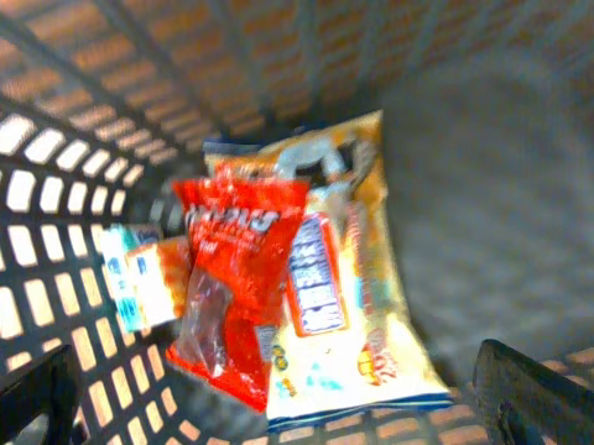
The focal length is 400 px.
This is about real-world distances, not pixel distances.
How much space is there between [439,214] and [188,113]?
0.658 ft

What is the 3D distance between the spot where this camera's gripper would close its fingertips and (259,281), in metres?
0.165

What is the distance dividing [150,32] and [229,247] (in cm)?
13.7

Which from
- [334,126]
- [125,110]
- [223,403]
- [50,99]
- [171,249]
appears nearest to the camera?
[50,99]

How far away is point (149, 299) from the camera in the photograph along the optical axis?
0.845ft

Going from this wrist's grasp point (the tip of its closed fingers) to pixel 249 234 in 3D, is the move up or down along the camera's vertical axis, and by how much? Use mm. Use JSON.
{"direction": "up", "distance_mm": 26}

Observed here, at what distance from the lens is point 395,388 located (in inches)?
11.27

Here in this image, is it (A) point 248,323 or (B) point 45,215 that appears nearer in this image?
(B) point 45,215

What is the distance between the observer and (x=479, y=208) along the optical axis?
31.3 centimetres

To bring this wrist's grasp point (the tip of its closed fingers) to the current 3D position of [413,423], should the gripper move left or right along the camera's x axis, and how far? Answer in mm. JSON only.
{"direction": "right", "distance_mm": 84}

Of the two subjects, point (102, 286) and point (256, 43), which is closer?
point (256, 43)

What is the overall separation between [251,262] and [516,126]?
0.739 feet

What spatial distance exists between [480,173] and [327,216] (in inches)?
5.05

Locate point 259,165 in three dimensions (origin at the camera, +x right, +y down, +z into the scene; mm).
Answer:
(-28, -42, 293)

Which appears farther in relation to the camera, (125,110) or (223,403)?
(223,403)

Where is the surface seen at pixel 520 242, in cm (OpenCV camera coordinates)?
(16.9, 1.6, 31.1)

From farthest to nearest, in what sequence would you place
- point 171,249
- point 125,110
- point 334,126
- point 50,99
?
point 334,126
point 171,249
point 125,110
point 50,99

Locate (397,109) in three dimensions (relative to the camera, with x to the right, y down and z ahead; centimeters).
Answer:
(7.8, -8.8, 31.7)

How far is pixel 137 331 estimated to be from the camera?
0.297 metres

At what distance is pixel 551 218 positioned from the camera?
0.309 m

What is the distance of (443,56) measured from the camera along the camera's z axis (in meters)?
0.291

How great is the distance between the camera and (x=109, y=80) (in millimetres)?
192

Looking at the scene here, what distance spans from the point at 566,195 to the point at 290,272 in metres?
0.215

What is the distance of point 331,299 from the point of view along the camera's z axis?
11.17 inches

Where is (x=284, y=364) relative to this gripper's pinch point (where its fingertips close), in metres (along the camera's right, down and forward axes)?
(-0.005, 0.071, 0.202)

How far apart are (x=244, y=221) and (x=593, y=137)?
0.854 feet

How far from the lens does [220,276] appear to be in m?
0.259
